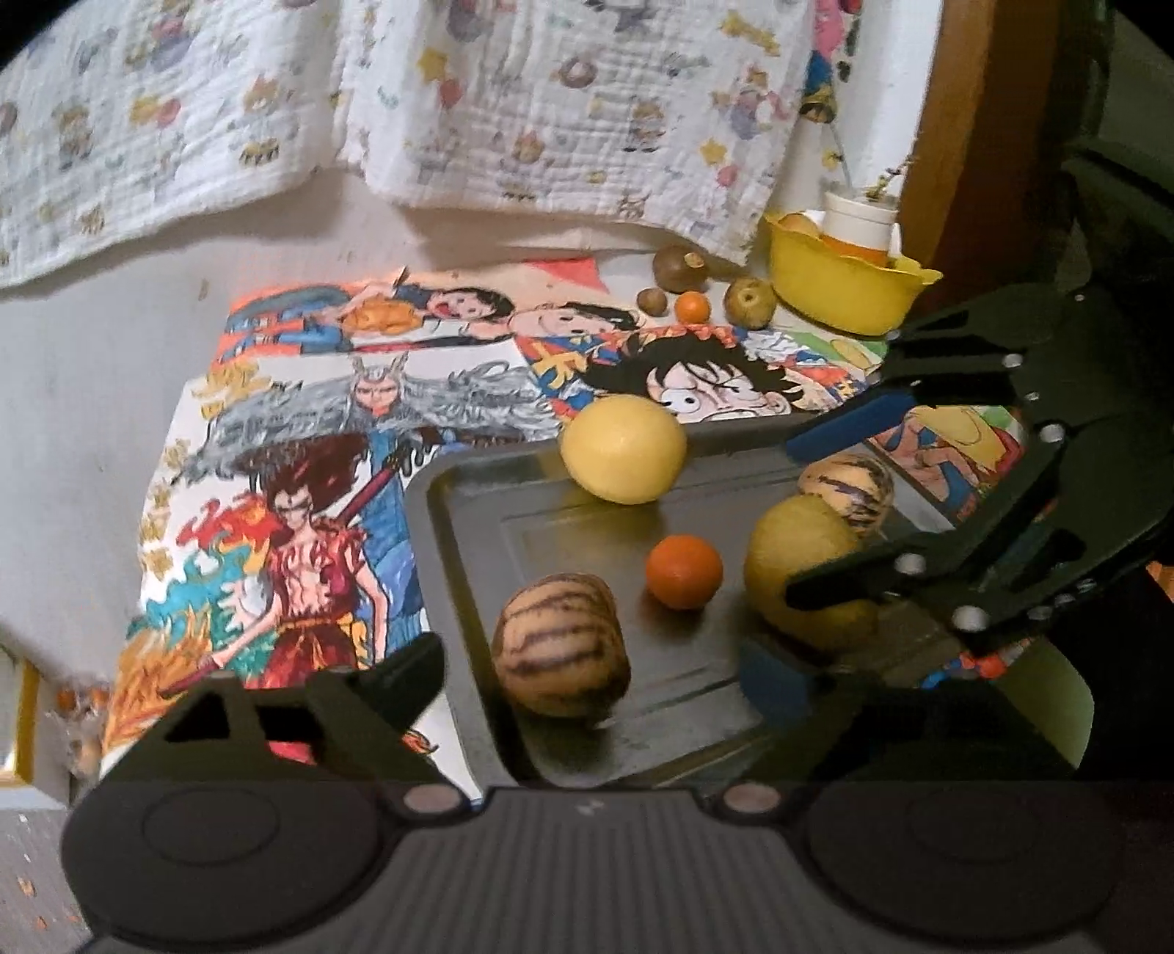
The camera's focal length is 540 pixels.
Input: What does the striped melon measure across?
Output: 43 millimetres.
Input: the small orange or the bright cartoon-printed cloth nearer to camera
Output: The small orange.
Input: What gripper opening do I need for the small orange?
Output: 35 millimetres.
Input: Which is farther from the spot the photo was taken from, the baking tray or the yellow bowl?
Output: The yellow bowl.
